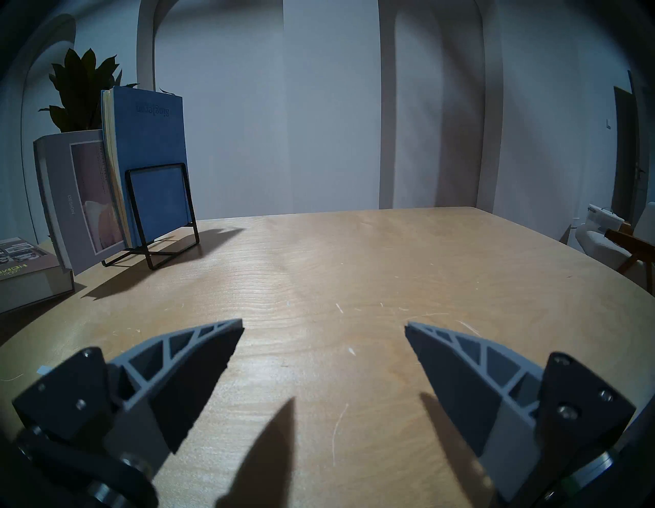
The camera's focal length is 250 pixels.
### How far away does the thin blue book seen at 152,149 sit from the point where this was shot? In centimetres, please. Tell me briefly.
The z-distance from the camera to the thin blue book seen at 152,149 is 32.2 cm.

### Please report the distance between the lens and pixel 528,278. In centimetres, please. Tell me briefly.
Looking through the camera, pixel 528,278 is about 27.7 cm away.

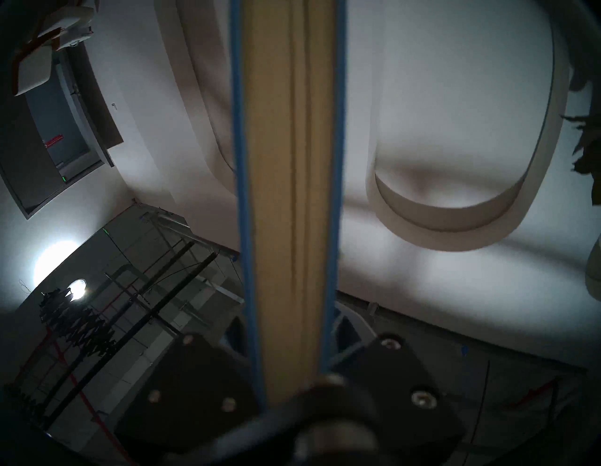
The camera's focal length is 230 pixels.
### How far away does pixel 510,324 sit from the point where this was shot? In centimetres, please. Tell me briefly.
The z-distance from the camera to pixel 510,324 is 129.2 cm.

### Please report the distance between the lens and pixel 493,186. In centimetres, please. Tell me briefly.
Looking through the camera, pixel 493,186 is about 104.7 cm away.

